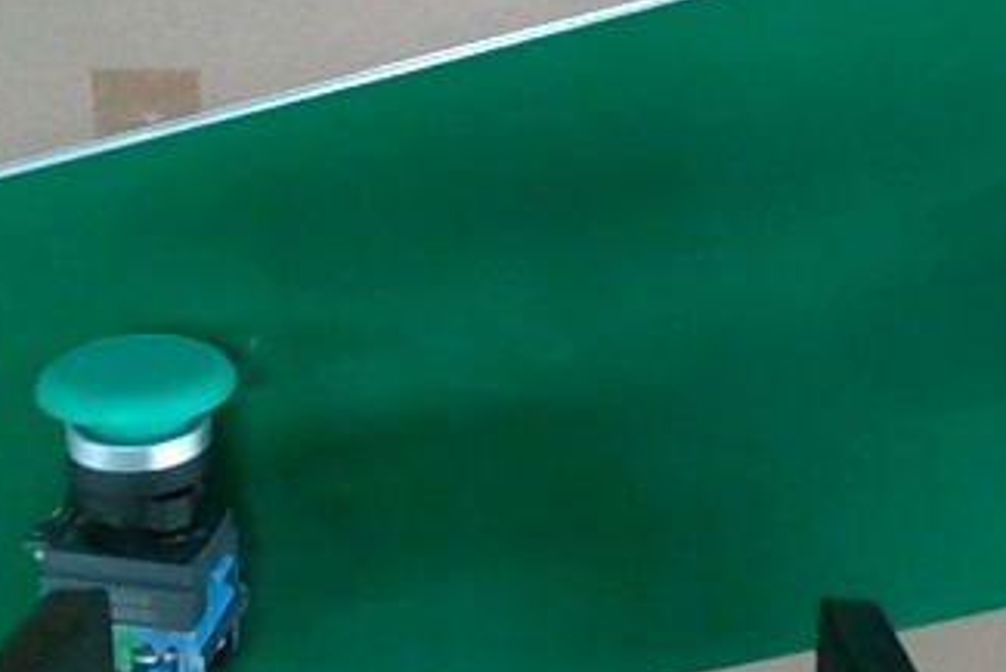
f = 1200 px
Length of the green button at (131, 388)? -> It comes to about 4.0 centimetres.
